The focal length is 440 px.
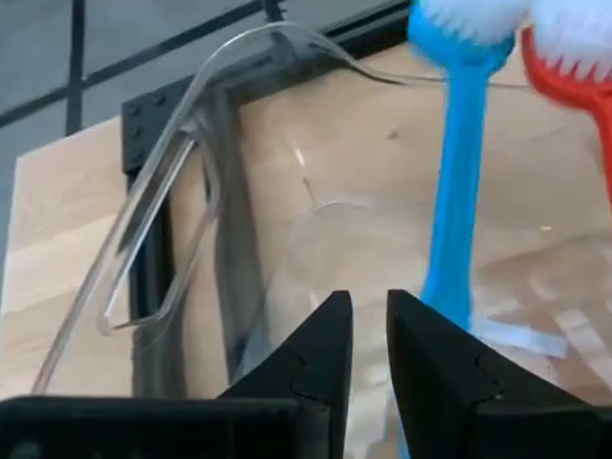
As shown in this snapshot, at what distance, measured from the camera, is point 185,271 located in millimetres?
273

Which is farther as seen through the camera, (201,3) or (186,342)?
(201,3)

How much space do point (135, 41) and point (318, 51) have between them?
5.267 ft

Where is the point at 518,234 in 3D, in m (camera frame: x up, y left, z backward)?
(-0.002, -0.110, -0.226)

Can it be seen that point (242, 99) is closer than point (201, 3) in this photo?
Yes

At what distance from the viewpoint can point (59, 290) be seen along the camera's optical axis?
11.72 inches

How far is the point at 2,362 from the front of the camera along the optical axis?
29.0cm

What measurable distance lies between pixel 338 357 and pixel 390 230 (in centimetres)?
18.4

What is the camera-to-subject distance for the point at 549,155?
23.8cm

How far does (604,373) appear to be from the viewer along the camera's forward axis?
0.628 ft

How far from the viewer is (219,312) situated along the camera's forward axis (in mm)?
254

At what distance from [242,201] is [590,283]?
0.197 m

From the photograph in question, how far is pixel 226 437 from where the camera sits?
1.36 inches

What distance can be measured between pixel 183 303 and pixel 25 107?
1809 mm

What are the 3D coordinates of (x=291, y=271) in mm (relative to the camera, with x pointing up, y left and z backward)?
(-24, 8, -256)

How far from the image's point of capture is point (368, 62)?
0.300 m

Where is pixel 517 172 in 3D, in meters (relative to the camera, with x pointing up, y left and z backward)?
(0.031, -0.116, -0.240)

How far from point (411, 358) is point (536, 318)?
0.556ft

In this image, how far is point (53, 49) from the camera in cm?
178.0

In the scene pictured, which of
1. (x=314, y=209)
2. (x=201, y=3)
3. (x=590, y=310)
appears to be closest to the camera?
(x=590, y=310)

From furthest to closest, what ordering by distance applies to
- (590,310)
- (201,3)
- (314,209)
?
1. (201,3)
2. (314,209)
3. (590,310)

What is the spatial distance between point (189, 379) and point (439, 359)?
7.93 inches
